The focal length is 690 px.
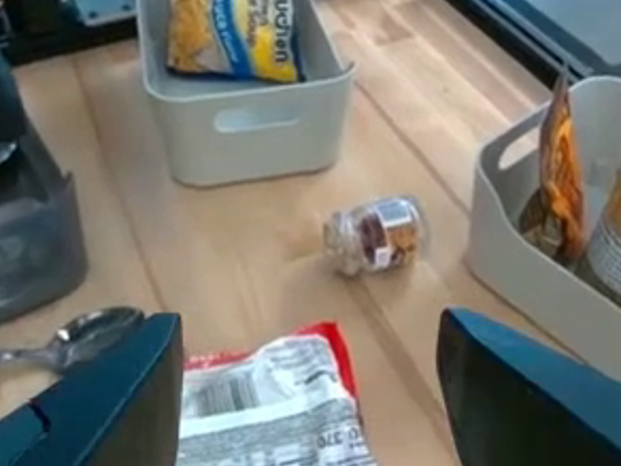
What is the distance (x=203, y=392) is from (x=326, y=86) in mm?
214

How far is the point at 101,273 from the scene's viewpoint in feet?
1.41

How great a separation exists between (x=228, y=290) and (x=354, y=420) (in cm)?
13.1

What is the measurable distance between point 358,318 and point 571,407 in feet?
1.10

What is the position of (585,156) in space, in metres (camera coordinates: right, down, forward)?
(0.178, -0.050, 0.463)

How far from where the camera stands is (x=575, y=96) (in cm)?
43.4

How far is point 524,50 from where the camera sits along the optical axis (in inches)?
23.24

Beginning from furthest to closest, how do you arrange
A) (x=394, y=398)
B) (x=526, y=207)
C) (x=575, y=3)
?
(x=575, y=3), (x=526, y=207), (x=394, y=398)

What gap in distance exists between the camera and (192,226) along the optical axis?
46.0 centimetres

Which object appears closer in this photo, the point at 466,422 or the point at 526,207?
the point at 466,422

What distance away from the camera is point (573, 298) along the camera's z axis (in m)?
0.37

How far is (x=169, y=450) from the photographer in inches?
3.68

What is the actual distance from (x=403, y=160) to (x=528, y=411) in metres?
0.43

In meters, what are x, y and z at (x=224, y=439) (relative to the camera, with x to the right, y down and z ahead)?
(-0.041, 0.097, 0.322)

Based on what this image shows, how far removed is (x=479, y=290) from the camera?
16.89 inches

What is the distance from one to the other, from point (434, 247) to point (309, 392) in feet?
0.51

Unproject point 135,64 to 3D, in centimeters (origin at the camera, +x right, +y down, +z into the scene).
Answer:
(-15.2, -14.5, 58.8)

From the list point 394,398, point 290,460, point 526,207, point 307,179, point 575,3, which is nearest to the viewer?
point 290,460

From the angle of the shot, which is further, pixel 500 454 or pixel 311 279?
pixel 311 279

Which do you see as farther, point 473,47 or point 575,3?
point 575,3

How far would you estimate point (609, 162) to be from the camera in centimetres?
46.2

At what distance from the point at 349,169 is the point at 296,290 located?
11.7cm

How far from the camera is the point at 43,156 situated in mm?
410
